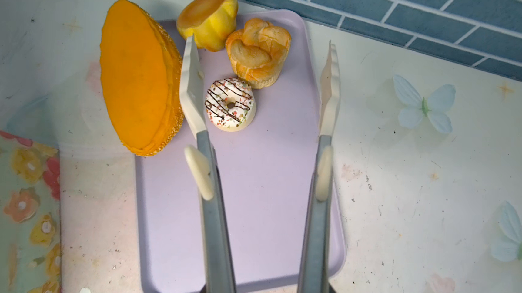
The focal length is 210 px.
Could you tell me whether the small flaky pastry at (x=257, y=45) would fit into a gap 0.2 m wide?
A: No
B: Yes
-> B
So how far is the lavender tray at (x=265, y=155) from the doughnut at (x=231, y=106)?
A: 0.079 m
B: 0.044 m
-> A
